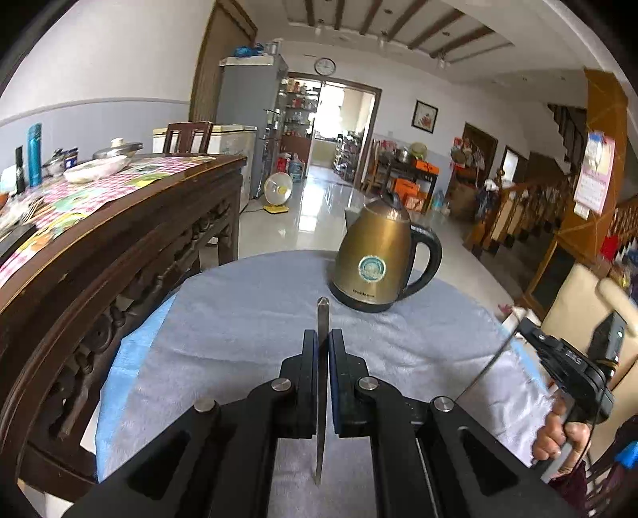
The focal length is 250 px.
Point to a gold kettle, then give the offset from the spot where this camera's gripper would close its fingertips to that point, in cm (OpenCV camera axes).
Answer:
[374,262], offset (10.5, -5.5, 32.2)

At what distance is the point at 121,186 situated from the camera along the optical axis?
33.3cm

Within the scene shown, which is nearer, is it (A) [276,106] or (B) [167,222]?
(B) [167,222]

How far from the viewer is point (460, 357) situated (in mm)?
422

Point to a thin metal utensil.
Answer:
[321, 318]

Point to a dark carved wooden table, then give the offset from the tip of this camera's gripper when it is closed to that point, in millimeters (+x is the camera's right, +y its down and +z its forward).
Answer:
(120, 223), offset (-278, -105, 124)

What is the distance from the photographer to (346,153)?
428.6cm

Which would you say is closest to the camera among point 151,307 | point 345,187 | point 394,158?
point 151,307

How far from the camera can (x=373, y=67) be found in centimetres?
314.6

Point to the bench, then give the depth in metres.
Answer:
(247, 318), 0.423 metres

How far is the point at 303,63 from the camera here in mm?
3137

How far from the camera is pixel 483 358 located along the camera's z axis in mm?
426

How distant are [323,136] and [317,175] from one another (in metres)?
0.80

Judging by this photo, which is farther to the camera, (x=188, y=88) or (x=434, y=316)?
(x=188, y=88)

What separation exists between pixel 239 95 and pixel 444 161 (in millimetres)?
3911

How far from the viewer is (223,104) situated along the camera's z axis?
2.12 metres

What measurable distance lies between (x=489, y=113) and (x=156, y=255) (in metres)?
5.86

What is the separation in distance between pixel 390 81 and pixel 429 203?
7.930 ft

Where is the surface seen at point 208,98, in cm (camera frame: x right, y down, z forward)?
(-115.9, -184.5, 188.9)

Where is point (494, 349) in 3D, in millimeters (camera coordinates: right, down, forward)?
(418, 180, 453)

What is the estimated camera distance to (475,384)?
14.28 inches
